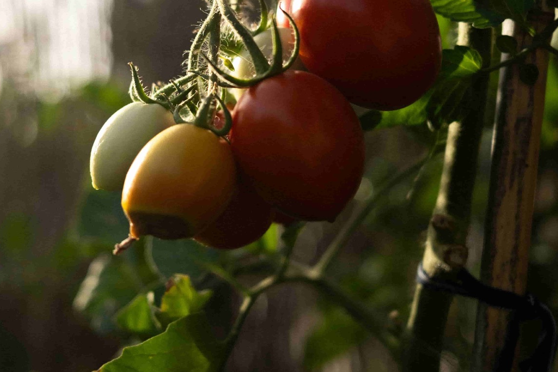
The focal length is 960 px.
The camera sees the cluster of tomatoes at a depth of 13.1 in.
The range from the camera to the yellow tomato located at (x=178, y=183) is 12.8 in.
The estimated depth of the unripe green tomato located at (x=124, y=142) from the camera is 14.1 in.
The depth of the spot at pixel (x=248, y=149) is 13.4 in.
The estimated depth of the tomato located at (x=369, y=31) from the camera is 13.4 in.
